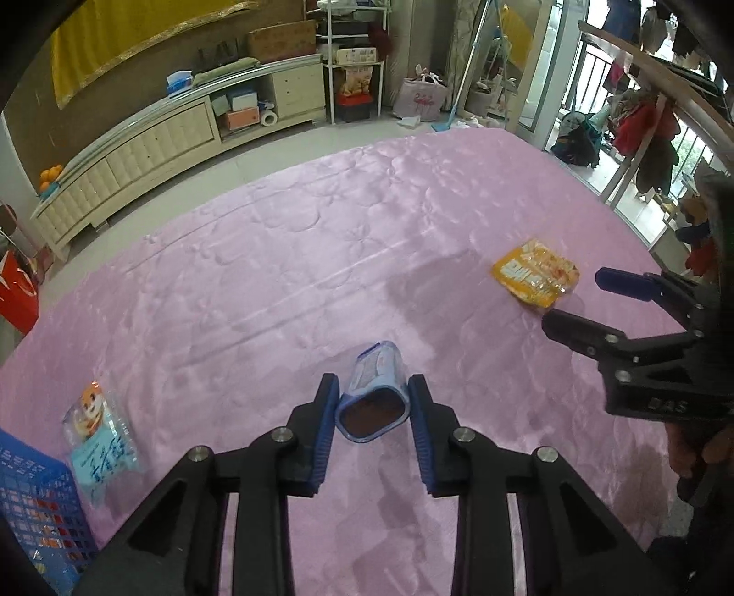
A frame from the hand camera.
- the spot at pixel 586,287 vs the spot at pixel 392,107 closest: the spot at pixel 586,287
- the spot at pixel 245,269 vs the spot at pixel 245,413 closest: the spot at pixel 245,413
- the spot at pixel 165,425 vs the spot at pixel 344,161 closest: the spot at pixel 165,425
